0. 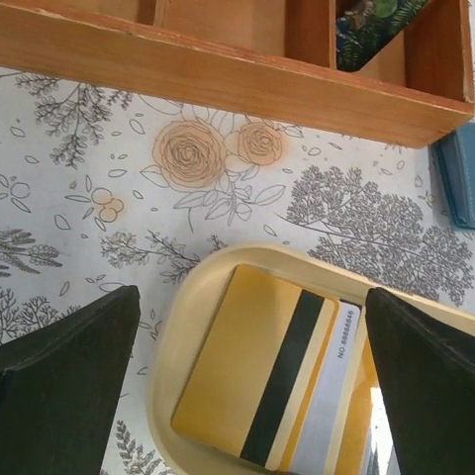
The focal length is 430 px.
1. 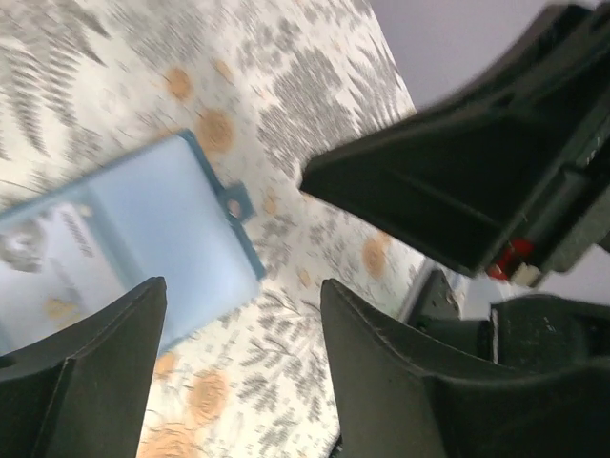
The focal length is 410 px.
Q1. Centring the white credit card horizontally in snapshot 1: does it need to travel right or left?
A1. right

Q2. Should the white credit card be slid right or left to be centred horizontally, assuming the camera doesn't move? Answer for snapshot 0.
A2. left

